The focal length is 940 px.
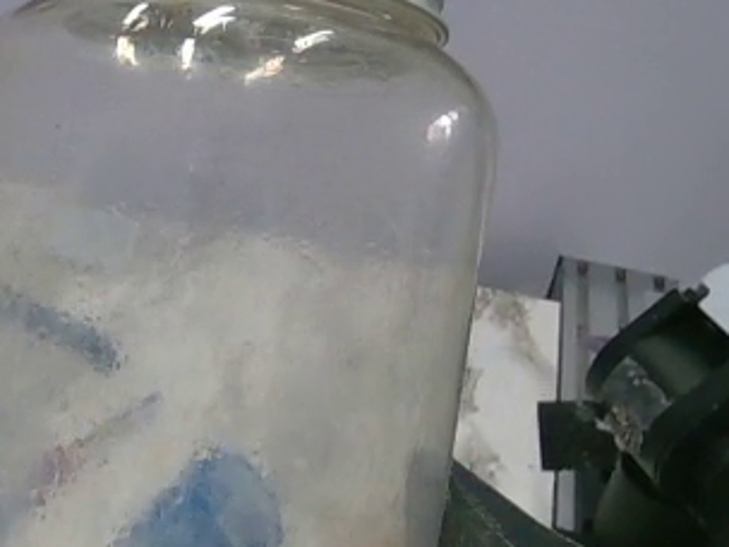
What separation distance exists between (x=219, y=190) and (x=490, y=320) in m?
0.627

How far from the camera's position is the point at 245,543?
10.5cm

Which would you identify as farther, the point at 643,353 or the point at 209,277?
the point at 643,353

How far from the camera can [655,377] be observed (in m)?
0.441

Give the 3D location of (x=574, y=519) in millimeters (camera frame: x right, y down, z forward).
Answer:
(115, 137, 536)

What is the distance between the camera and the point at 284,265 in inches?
4.06

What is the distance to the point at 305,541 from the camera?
107mm

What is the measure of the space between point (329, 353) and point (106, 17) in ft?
0.144

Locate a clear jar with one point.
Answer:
(197, 394)

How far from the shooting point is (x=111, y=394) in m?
0.101

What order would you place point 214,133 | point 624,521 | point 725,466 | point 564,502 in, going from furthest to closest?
point 564,502 > point 624,521 > point 725,466 > point 214,133

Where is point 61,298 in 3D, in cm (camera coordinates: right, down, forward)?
(-3.4, 0.3, 10.1)

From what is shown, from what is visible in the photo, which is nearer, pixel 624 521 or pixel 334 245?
pixel 334 245

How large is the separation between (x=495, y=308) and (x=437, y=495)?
0.617 m

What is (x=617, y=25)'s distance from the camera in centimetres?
69.1

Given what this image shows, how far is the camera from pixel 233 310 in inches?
4.02

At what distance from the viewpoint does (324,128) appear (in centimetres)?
10.3
